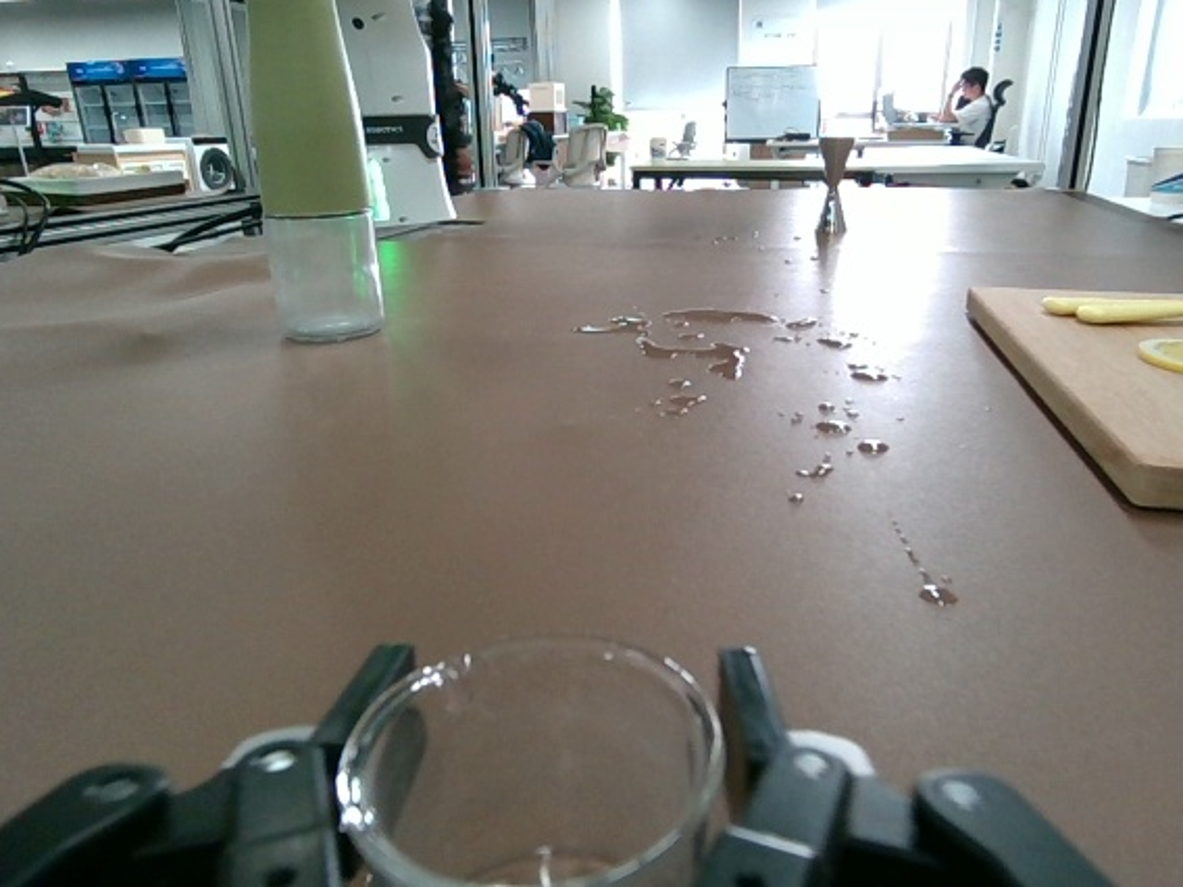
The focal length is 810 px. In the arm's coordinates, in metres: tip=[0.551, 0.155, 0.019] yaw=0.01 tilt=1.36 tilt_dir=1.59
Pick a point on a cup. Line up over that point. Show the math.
Cup: at (550, 761)
Spot straight below the gripper: (578, 795)
Error right in the image ≈ -0.003 m
Error up in the image ≈ -0.017 m, after correcting for the viewing angle (in raw pixels, the point is above the landing spot)
Image right, in the arm's axes = (cos(yaw), sin(yaw)) = (cos(0.01), sin(0.01)) = (1.000, 0.010)
Image up, in the arm's axes = (-sin(yaw), cos(yaw)) = (-0.010, 1.000)
Move = error right × image right + error up × image up = -0.003 × (1.000, 0.010) + (-0.017) × (-0.010, 1.000) = (-0.003, -0.017) m
New position = tip + move = (0.551, 0.155) + (-0.003, -0.017) = (0.548, 0.138) m
Distance to move = √((-0.003)² + (-0.017)²) = 0.017 m
Already lined up (within 0.02 m)? 0.017 < 0.02, so yes
